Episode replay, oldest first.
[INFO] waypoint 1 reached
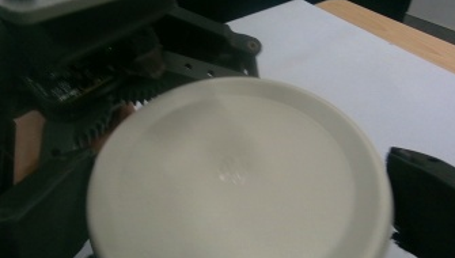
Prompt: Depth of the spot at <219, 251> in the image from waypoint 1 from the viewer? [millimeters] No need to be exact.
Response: About 67 millimetres.

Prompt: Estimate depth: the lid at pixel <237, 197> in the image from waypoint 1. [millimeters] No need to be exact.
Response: About 77 millimetres.

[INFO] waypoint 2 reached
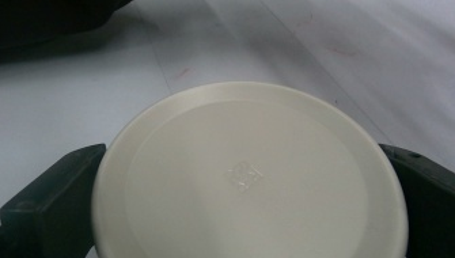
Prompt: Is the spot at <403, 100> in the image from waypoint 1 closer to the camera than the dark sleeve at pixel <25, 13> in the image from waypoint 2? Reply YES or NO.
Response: NO.

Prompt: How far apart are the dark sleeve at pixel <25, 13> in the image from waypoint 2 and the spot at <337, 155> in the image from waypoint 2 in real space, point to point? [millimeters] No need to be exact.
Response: About 187 millimetres.

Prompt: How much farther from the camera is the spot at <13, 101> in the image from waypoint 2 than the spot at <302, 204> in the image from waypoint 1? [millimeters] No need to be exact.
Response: 87 millimetres.

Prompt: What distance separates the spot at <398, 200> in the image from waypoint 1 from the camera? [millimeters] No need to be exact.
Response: About 86 millimetres.

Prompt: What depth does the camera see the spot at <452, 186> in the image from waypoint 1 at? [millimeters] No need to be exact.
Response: About 71 millimetres.

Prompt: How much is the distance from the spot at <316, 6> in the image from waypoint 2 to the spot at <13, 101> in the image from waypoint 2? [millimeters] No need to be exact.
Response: About 215 millimetres.

